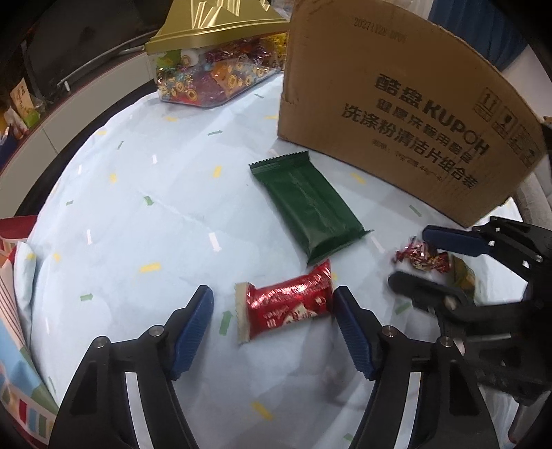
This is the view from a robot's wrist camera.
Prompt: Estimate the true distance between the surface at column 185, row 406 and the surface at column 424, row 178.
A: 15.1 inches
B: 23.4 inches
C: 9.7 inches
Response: C

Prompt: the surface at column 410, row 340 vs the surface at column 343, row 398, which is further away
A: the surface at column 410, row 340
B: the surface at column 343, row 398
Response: B

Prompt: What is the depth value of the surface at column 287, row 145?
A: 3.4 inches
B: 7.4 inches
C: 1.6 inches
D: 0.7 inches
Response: B

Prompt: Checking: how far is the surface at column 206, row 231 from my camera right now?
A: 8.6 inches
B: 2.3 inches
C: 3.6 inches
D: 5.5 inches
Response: D

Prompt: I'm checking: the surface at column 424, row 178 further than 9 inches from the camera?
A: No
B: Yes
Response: A

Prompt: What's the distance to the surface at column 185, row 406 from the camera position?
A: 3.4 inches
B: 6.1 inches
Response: A

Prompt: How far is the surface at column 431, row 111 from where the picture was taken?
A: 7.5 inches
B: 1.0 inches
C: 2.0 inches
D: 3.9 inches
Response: D

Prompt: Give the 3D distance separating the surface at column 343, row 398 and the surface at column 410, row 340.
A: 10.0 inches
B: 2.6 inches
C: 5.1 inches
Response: B

